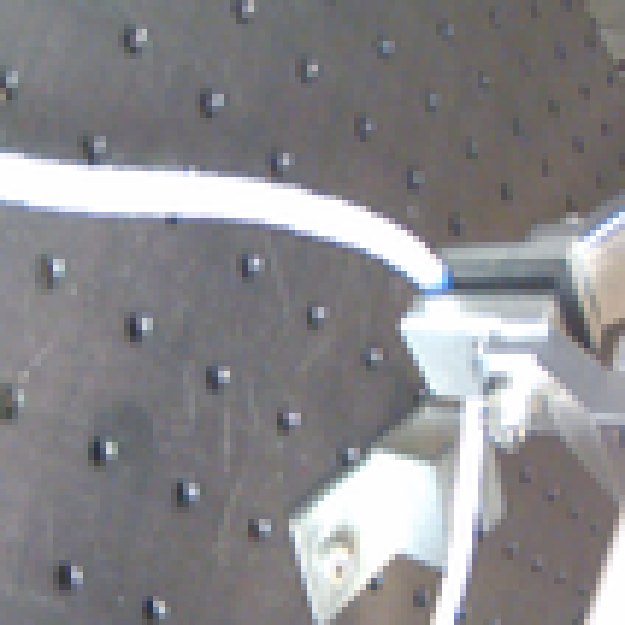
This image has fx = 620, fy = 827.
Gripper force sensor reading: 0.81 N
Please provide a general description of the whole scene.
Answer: A white, cord-like item runs from the left side to pale metallic parts on the right, and a white length continues downward below them. The background is a dark grey-brown surface covered with a regular pattern of small dark dots. The image is rather blurry.
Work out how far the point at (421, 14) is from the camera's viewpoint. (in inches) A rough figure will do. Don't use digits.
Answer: eight inches
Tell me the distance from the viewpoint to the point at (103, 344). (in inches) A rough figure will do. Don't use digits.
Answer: six inches
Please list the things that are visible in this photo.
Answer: White cable, pale metallic parts, dark dotted surface.
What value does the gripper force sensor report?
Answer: 0.81 N
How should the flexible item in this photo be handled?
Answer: Gently, without kinking or pulling sharply.
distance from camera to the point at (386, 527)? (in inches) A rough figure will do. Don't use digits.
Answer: eight inches
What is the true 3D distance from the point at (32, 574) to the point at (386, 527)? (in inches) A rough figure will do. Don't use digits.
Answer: four inches
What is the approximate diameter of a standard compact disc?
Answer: A standard compact disc is approximately 12 centimetres in diameter.
